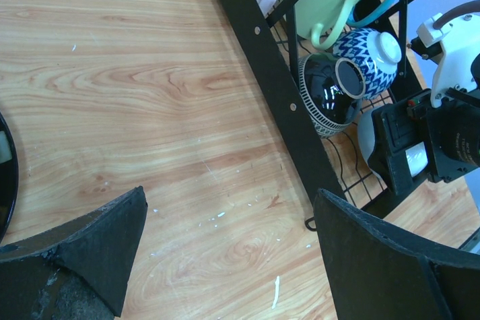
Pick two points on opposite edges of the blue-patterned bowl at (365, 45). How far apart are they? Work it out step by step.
Real size ≈ 9.8 cm
Edge pixels: (353, 30), (390, 84)
Apparent size = sqrt((390 - 353)^2 + (84 - 30)^2) = 65 px
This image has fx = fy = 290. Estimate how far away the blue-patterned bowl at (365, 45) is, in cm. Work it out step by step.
Depth = focal length * real size / apparent size = 290 * 9.8 / 65 = 43.7 cm
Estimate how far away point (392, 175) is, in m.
0.307
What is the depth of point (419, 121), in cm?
28.5
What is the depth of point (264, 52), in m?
0.331
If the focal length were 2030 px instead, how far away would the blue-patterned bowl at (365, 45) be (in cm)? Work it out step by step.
Depth = focal length * real size / apparent size = 2030 * 9.8 / 65 = 306.1 cm
